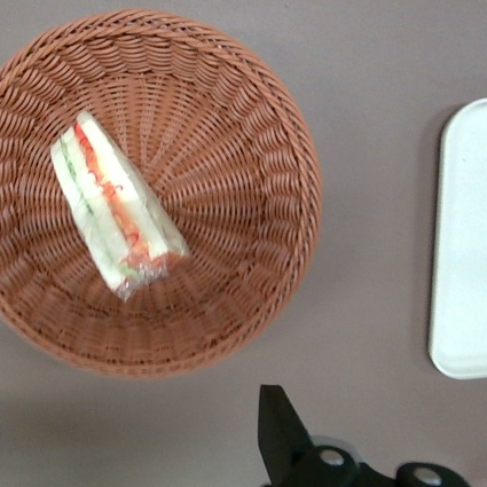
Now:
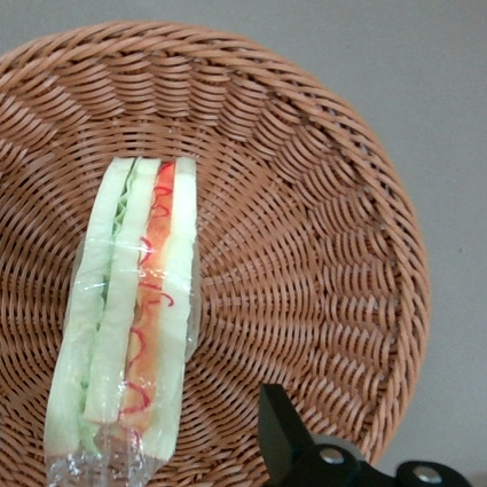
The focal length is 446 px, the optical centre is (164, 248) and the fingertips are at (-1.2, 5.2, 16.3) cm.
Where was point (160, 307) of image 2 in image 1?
[117, 193]
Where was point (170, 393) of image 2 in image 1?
[146, 225]
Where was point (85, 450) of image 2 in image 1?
[129, 275]
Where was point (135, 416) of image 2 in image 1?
[137, 245]
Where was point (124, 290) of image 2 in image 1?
[96, 201]
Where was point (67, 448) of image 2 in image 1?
[120, 281]
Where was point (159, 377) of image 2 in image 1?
[135, 221]
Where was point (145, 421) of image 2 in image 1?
[142, 244]
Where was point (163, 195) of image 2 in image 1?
[85, 142]
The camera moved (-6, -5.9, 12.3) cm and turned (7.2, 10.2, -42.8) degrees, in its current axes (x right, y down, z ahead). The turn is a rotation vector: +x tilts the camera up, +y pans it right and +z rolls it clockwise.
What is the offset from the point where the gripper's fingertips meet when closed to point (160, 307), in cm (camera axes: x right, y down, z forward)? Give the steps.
Match in image 1: (117, 193)
Lens distortion: small
With the camera's turn undone = (117, 193) rotated by (-7.2, -10.2, 42.8) degrees = (74, 198)
Disparity in y = 198 - 307 = -109 px
Pixels from centre = 198 - 248 = -50 px
Depth = (focal length * move down - pixels from centre * move ahead) / disparity = (446 * (-5.9) - (-50) * 12.3) / (-109) = (-2631.4 - (-615)) / (-109) = -2016.4 / (-109) = 18.5 cm
Right of the camera = (x - centre x) * depth / focal length = (160 - 164) * 18.5 / 446 = -0.2 cm
Down from the camera = (y - centre y) * depth / focal length = (307 - 248) * 18.5 / 446 = 2.4 cm
From the fingertips = (right, down, depth) - fingertips = (-0.2, 2.4, 18.5) - (-1.2, 5.2, 16.3) = (1.0, -2.8, 2.2) cm
Between the fingers? no
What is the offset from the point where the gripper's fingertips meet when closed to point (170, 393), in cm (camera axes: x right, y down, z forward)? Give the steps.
Match in image 1: (146, 225)
Lens distortion: small
With the camera's turn undone = (146, 225) rotated by (-7.2, -10.2, 42.8) degrees = (73, 241)
Disparity in y = 241 - 393 = -152 px
Pixels from centre = 241 - 248 = -7 px
Depth = (focal length * move down - pixels from centre * move ahead) / disparity = (446 * (-5.9) - (-7) * 12.3) / (-152) = (-2631.4 - (-86.1)) / (-152) = -2545.3 / (-152) = 16.7 cm
Right of the camera = (x - centre x) * depth / focal length = (170 - 164) * 16.7 / 446 = 0.2 cm
Down from the camera = (y - centre y) * depth / focal length = (393 - 248) * 16.7 / 446 = 5.4 cm
From the fingertips = (right, down, depth) - fingertips = (0.2, 5.4, 16.7) - (-1.2, 5.2, 16.3) = (1.4, 0.2, 0.4) cm
Between the fingers? yes
